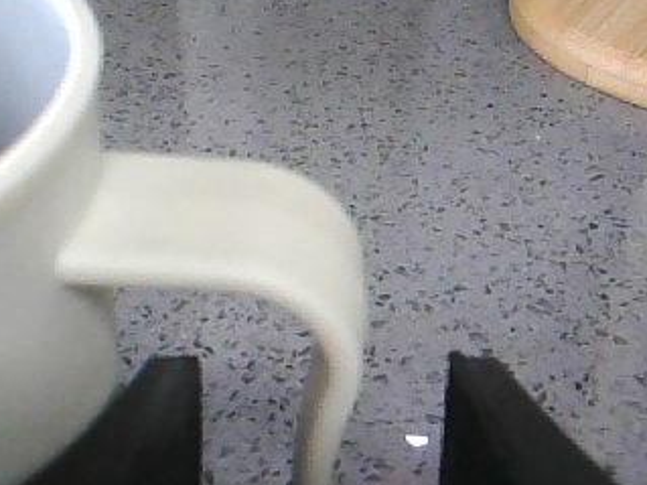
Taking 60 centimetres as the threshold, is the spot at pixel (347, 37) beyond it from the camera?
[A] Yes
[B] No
B
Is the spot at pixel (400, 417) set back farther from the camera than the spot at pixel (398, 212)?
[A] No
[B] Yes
A
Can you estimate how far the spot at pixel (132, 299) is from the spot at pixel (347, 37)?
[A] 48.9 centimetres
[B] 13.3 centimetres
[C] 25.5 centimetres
B
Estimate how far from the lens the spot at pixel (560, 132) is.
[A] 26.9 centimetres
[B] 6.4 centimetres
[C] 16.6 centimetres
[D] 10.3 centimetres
A
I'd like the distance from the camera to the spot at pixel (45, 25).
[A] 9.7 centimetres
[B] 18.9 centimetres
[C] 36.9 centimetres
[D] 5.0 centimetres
A
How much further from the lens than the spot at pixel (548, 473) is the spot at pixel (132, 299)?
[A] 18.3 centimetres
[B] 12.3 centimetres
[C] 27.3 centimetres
B
